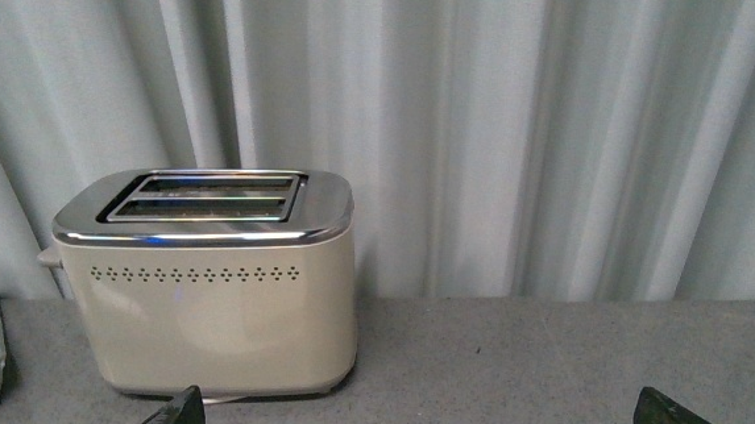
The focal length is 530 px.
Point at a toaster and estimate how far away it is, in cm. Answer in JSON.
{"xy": [211, 275], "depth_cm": 42.5}
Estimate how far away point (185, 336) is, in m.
0.459
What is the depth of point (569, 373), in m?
0.545
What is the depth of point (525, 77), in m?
0.532
